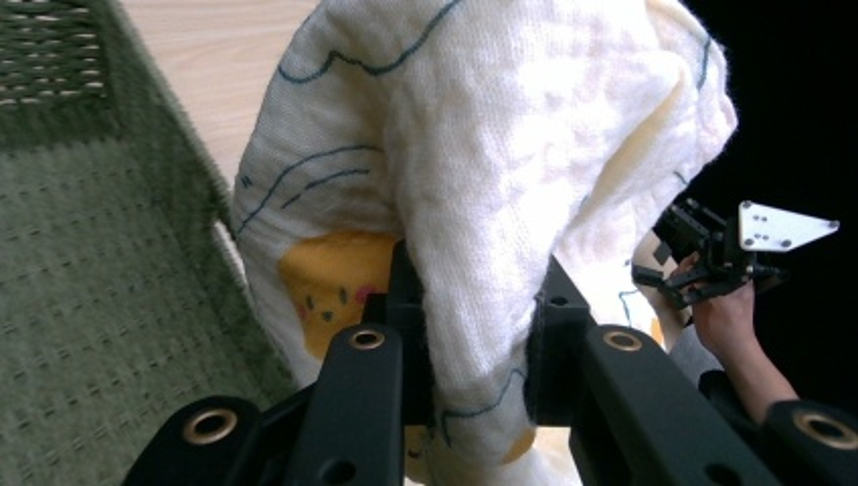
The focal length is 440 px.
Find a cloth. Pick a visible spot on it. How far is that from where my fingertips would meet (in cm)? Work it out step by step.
Where the fingertips would meet: pixel (466, 272), depth ~ 11.4 cm
Cloth: pixel (492, 130), depth ~ 6.9 cm
Ahead = object depth - fingertip depth = 6.9 - 11.4 = -4.5 cm
Right of the fingertips ~ 0.0 cm
Down from the fingertips ~ -2.5 cm
Total distance = sqrt(ahead**2 + right**2 + down**2) = sqrt((-4.5)**2 + 0.0**2 + (-2.5)**2) = 5.1 cm
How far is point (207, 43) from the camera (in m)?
0.374
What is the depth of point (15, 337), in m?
0.232
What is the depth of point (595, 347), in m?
0.071
